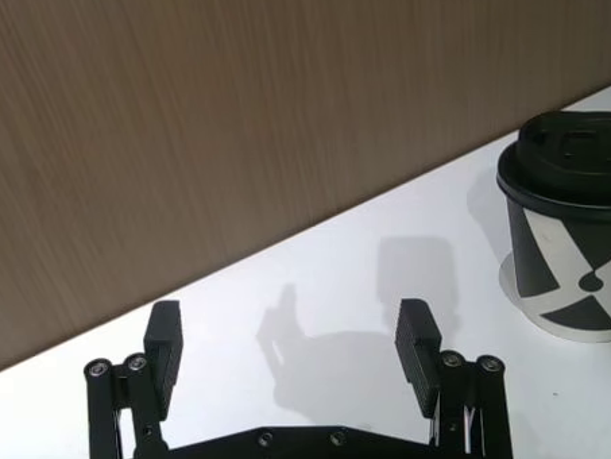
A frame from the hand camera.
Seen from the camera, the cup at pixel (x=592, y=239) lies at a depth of 24.9 centimetres.
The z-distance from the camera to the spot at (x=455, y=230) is 41.5 centimetres.
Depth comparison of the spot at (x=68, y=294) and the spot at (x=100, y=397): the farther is the spot at (x=68, y=294).
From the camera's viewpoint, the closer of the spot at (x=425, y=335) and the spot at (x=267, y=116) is the spot at (x=425, y=335).
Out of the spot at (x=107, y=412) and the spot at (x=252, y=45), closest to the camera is the spot at (x=107, y=412).
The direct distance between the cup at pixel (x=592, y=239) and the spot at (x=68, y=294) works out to 32.3 centimetres.
